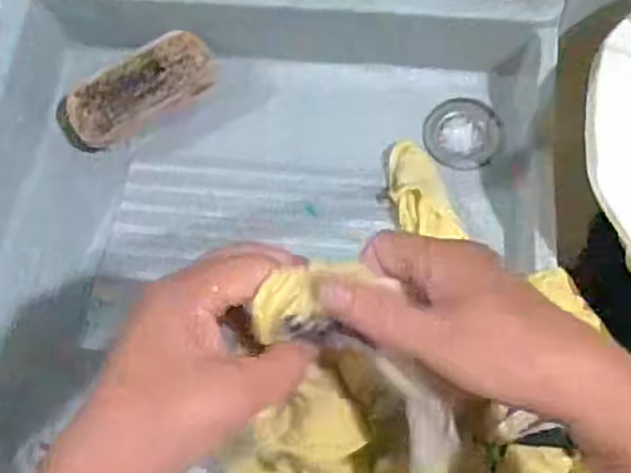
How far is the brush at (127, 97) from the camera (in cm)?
59.8
